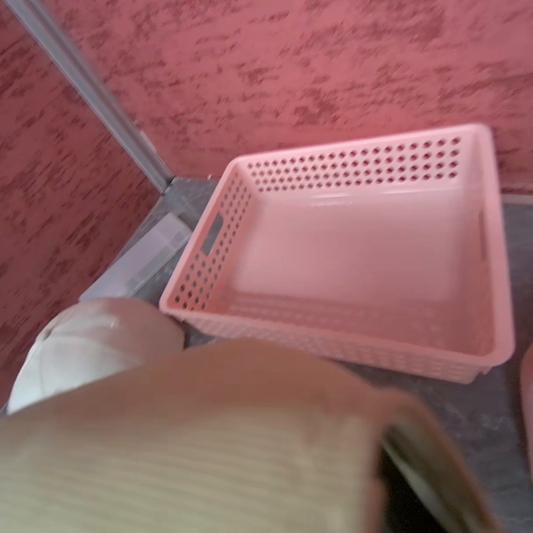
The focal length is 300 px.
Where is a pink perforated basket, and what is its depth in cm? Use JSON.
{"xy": [345, 256], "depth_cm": 39.1}
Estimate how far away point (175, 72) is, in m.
0.468
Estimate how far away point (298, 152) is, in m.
0.422
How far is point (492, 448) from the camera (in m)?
0.244
